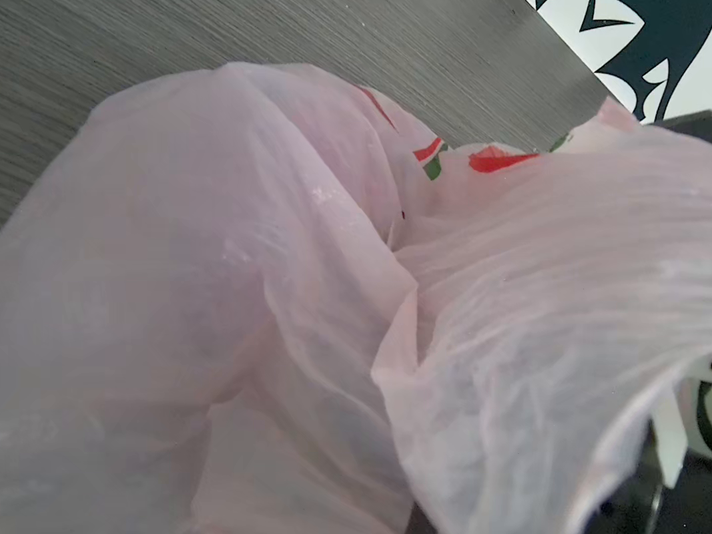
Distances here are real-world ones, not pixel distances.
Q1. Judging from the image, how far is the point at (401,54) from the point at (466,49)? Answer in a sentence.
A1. The vector from the point at (401,54) to the point at (466,49) has a length of 3.4 inches.

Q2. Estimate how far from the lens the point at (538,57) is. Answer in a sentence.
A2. The z-distance from the camera to the point at (538,57) is 18.1 inches.

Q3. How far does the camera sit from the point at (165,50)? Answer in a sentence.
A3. The point at (165,50) has a depth from the camera of 9.4 inches.

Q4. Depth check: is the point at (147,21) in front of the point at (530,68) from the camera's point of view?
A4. Yep

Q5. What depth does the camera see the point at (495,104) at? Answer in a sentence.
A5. The z-distance from the camera to the point at (495,104) is 15.2 inches.

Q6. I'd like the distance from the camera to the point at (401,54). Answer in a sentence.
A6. From where the picture was taken, the point at (401,54) is about 13.3 inches away.

